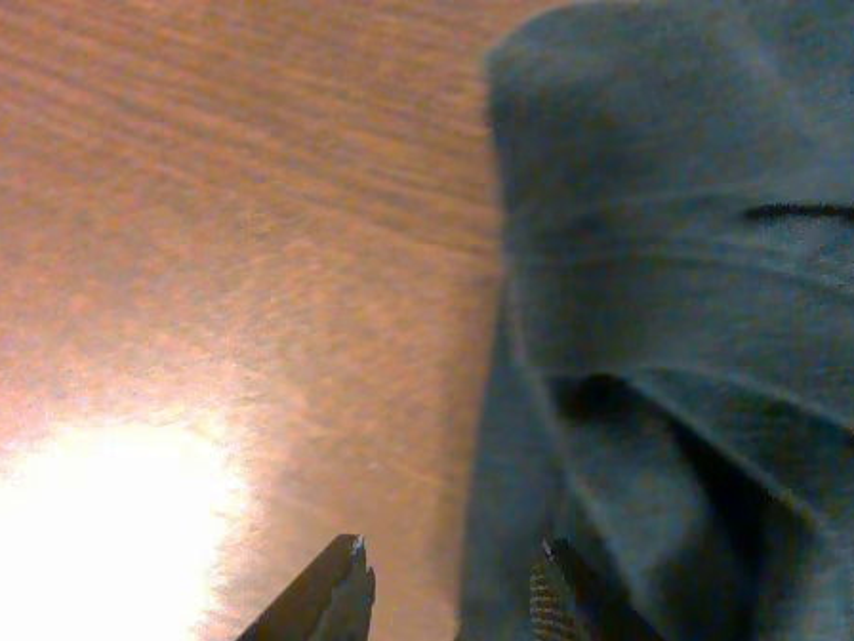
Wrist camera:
The side of the gripper that the black garment at pixel (772, 407) is on is the right.
Depth-wise, along the approach, the black garment at pixel (772, 407) lies in front of the fingers by 14 mm.
For the arm to point straight at the black garment at pixel (772, 407), its up/down shift in the gripper's own frame is 20 mm up.
